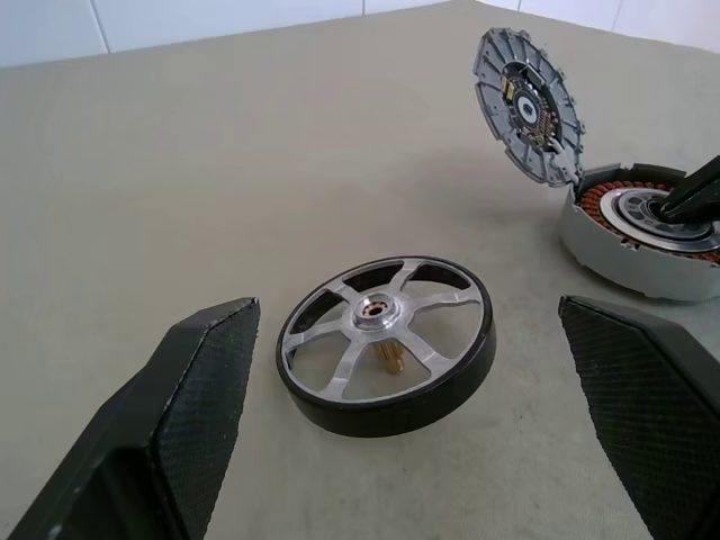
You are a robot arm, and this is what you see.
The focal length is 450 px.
<question>Suppose the robot spins its wrist half a turn around the camera's viewing axis. Would the wheel then appear right or left of the lid?</question>
<answer>right</answer>
<question>If this photo were rotated 180 degrees, would the lid end up to the left or right of the wheel?</question>
<answer>left</answer>
